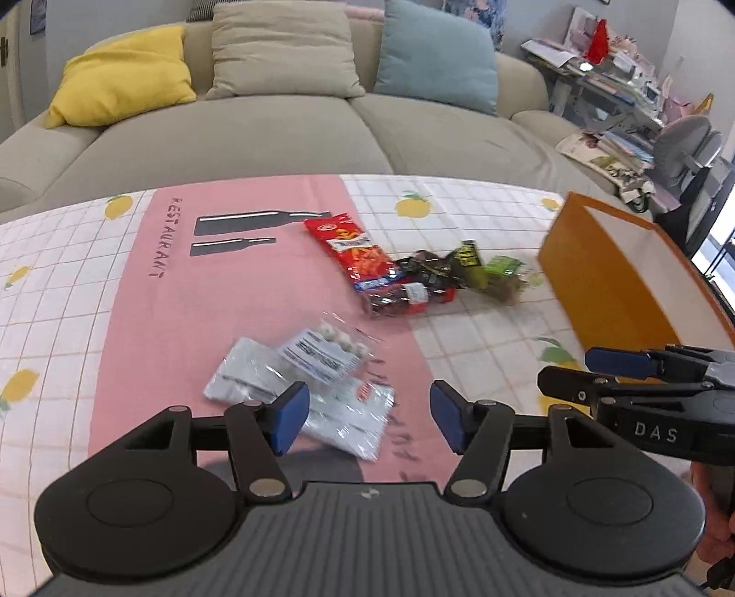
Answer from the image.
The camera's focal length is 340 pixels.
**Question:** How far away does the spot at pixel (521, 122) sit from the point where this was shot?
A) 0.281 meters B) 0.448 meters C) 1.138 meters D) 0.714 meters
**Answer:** C)

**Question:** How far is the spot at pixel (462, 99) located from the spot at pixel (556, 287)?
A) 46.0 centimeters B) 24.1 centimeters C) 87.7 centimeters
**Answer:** C)

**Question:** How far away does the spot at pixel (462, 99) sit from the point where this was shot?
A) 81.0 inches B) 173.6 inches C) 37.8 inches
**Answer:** C)

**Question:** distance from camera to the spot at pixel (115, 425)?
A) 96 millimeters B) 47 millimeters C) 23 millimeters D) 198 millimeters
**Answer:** D)

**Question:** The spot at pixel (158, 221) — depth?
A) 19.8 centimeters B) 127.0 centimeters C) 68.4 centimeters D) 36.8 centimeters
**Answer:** D)

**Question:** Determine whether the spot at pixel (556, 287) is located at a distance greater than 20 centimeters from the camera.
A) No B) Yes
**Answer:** B)

